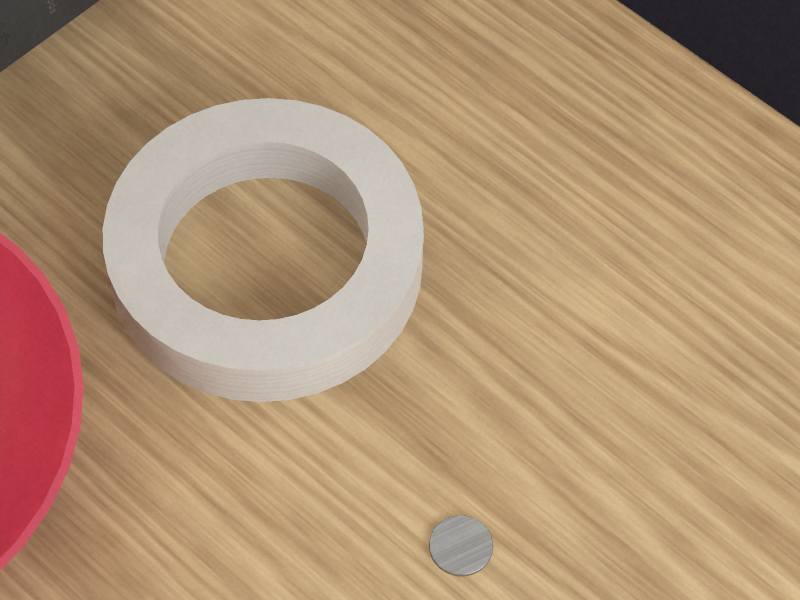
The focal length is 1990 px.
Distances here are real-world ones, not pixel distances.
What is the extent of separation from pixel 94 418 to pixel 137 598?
0.071 m

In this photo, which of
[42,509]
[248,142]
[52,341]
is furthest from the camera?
[248,142]

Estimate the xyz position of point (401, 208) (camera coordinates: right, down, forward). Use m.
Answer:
(0.001, -0.033, 0.724)

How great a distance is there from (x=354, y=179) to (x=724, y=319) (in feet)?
0.475

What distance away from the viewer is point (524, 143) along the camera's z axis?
76.7 centimetres

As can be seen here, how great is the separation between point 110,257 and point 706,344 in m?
0.217

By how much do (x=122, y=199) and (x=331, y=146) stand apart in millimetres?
79

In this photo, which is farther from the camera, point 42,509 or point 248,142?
point 248,142

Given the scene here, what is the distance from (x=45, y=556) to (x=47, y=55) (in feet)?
0.701

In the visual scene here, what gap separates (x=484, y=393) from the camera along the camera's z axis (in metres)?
0.713

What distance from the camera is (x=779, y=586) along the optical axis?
0.676 m

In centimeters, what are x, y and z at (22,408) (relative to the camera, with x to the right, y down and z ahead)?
(-13.1, 3.8, 69.1)

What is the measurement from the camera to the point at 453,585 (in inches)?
26.61

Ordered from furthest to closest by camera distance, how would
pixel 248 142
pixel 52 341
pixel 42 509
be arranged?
pixel 248 142 → pixel 52 341 → pixel 42 509

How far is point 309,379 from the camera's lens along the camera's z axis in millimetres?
702

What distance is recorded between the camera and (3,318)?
0.701m

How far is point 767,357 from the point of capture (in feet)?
2.365

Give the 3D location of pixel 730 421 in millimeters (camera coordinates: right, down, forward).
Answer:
(117, 43, 708)

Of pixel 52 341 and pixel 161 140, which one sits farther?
pixel 161 140

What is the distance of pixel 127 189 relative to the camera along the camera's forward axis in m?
0.727

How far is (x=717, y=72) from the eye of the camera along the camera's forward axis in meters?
0.785

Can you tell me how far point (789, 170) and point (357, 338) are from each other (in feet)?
0.614

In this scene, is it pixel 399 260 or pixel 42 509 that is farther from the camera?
pixel 399 260
